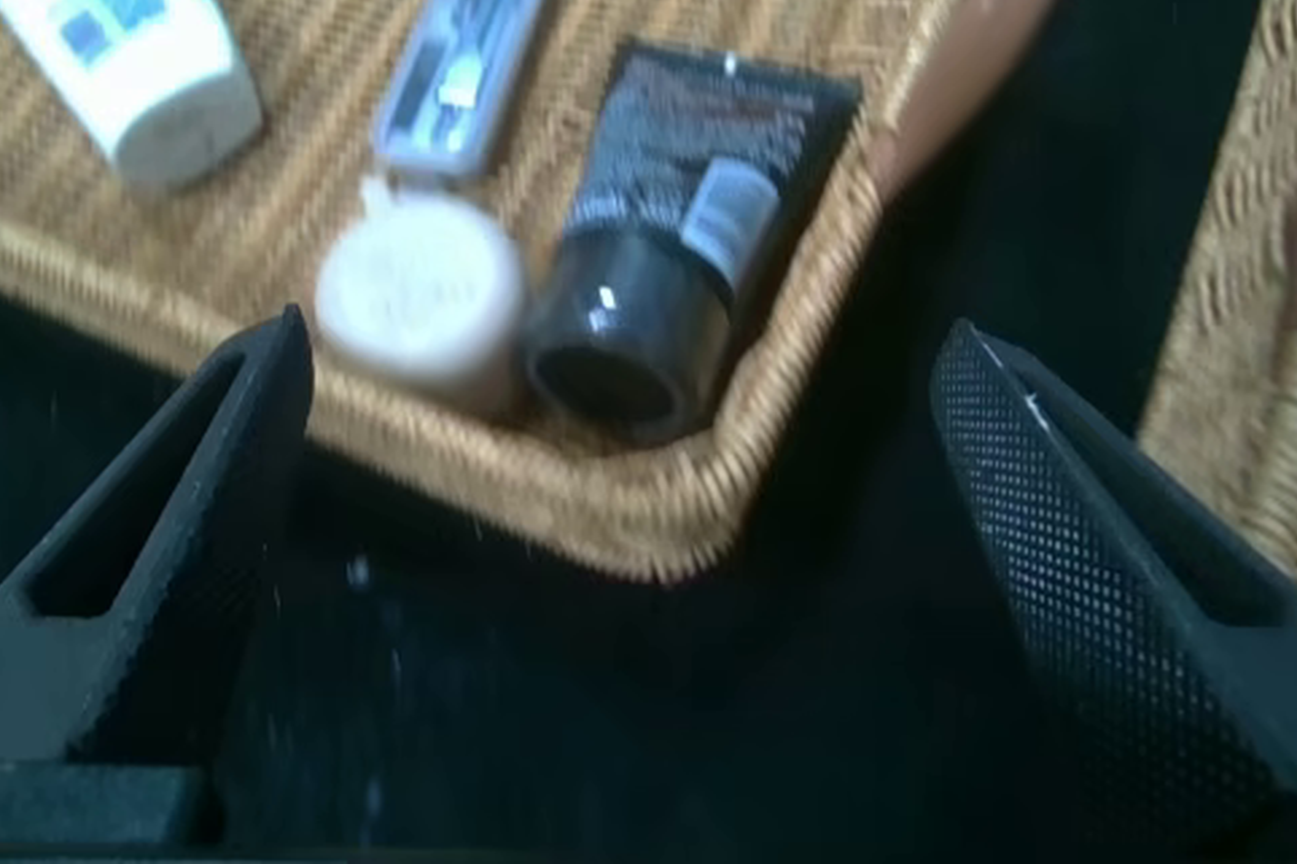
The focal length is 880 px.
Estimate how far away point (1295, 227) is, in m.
0.217
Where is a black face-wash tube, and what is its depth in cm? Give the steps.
Pixel: (719, 127)
Edges: (616, 433), (744, 61)
Size in pixels = sqrt((744 - 616)^2 + (433 - 61)^2) = 393 px
Physical size ≈ 9.6 cm
Depth = focal length * physical size / size in pixels = 880 * 9.6 / 393 = 21.5 cm
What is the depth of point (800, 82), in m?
0.208
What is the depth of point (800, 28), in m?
0.278
